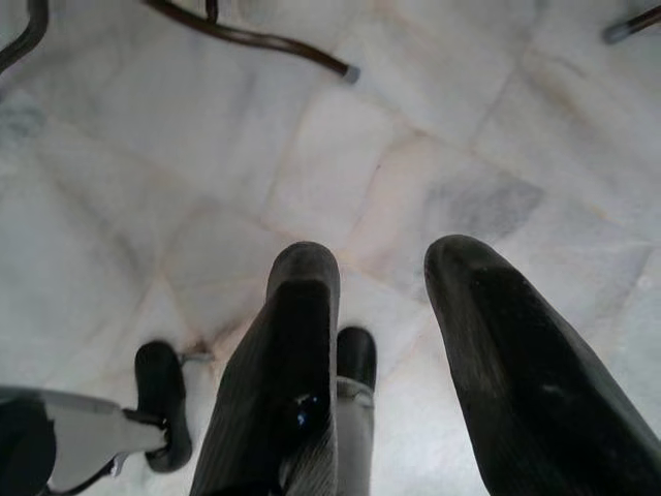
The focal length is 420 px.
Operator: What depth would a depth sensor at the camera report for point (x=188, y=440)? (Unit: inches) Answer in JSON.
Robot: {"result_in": 23.9}
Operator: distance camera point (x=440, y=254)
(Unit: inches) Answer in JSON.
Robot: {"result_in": 3.7}
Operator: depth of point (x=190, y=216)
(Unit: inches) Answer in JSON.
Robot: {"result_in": 26.5}
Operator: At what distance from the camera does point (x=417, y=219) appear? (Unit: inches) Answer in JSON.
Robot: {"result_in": 25.5}
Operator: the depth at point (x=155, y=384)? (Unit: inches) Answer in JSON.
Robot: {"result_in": 23.2}
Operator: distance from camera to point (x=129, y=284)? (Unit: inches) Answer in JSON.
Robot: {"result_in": 26.3}
